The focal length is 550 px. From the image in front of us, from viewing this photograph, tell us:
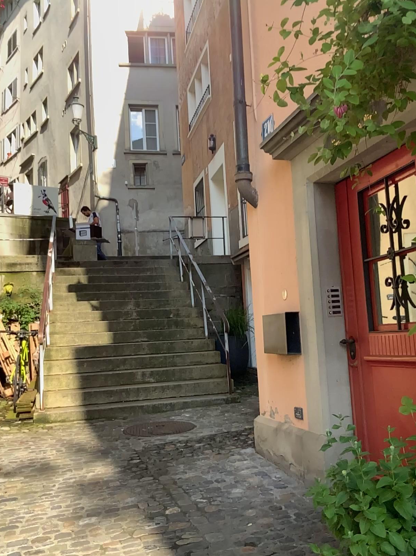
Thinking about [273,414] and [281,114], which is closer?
[281,114]

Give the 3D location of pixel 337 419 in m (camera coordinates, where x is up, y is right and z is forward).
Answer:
(-0.57, 0.53, 2.20)

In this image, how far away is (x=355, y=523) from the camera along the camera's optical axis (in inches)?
76.2

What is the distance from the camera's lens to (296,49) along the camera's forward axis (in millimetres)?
3219

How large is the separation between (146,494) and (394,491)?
2148 mm

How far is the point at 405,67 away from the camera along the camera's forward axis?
1.97 meters

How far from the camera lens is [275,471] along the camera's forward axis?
150 inches

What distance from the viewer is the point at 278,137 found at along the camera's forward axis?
135 inches

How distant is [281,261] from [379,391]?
1.38 m

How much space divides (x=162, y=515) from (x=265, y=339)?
57.1 inches

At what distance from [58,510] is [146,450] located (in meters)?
1.26

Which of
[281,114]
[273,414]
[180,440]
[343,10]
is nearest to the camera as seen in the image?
[343,10]

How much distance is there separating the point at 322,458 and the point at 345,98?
2.16 meters

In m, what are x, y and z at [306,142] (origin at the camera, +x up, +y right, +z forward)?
(0.83, 0.61, 3.37)

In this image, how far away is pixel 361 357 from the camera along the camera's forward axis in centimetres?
333

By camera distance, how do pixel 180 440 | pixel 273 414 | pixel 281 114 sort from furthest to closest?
pixel 180 440
pixel 273 414
pixel 281 114

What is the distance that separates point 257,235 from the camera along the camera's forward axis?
4.21m

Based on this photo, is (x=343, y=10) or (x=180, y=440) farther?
(x=180, y=440)

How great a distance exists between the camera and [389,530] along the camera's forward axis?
1749mm

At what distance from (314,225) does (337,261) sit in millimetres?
276

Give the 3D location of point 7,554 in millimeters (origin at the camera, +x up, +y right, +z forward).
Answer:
(-1390, -1012, 2780)

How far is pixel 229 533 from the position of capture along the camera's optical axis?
111 inches
